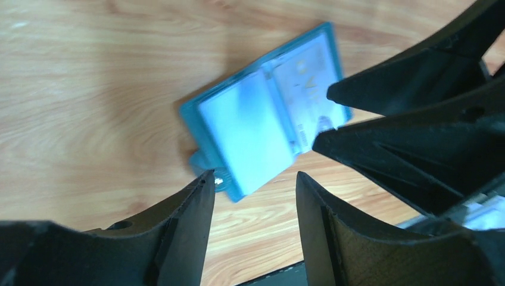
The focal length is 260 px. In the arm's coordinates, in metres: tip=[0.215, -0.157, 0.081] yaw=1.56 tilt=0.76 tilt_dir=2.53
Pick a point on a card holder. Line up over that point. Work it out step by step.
Card holder: at (256, 118)
Where the gripper would land: (217, 147)
Error right in the image ≈ 0.036 m
Error up in the image ≈ 0.019 m
Image right, in the arm's axes = (cos(yaw), sin(yaw)) = (cos(1.56), sin(1.56)) = (0.011, 1.000)
Image up, in the arm's axes = (-sin(yaw), cos(yaw)) = (-1.000, 0.011)
Move = error right × image right + error up × image up = 0.036 × (0.011, 1.000) + 0.019 × (-1.000, 0.011) = (-0.019, 0.036) m
Goal = tip + move = (0.215, -0.157) + (-0.019, 0.036) = (0.196, -0.121) m
Length of the move = √((-0.019)² + 0.036²) = 0.041 m
Already lined up (within 0.02 m)? 0.041 ≥ 0.02, so no
